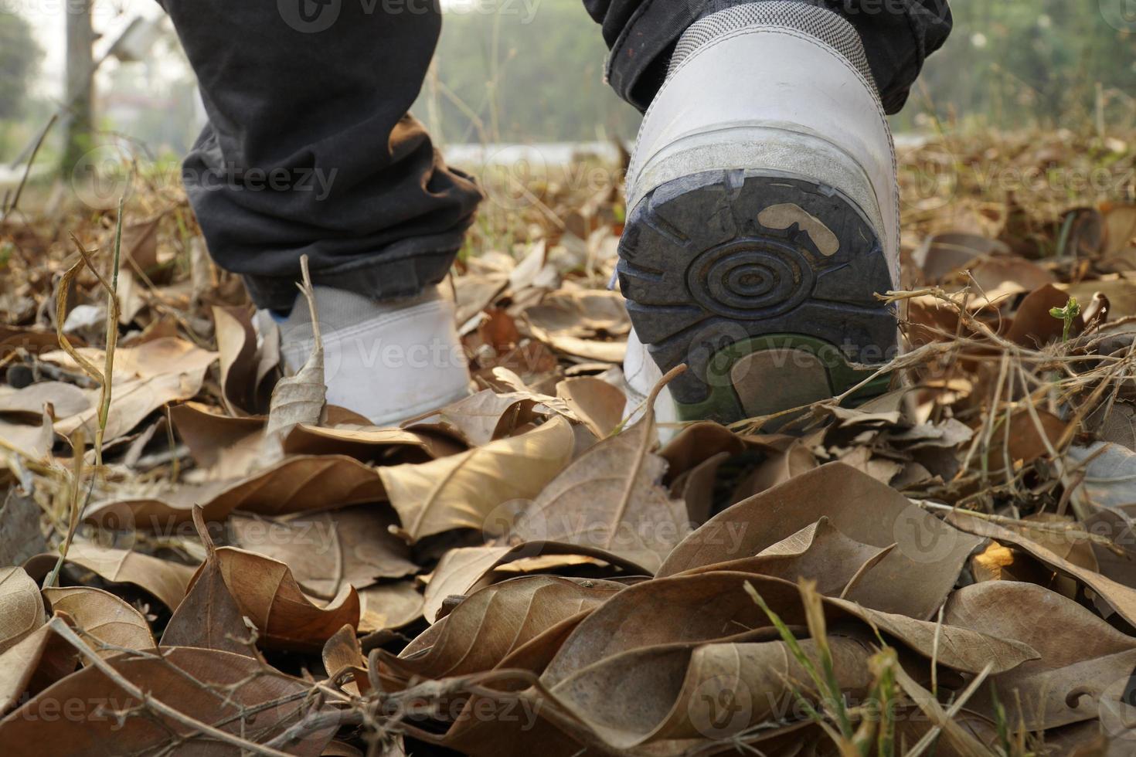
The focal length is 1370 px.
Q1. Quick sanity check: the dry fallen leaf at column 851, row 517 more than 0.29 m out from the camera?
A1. yes

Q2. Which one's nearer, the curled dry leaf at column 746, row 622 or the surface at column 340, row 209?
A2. the curled dry leaf at column 746, row 622

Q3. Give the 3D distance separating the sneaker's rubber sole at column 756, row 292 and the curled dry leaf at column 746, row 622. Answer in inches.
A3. 4.4 in

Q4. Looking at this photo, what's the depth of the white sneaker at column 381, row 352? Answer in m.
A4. 0.492 m

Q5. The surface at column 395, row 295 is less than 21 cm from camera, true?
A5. no

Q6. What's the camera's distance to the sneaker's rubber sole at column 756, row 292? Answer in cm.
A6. 39.6 cm

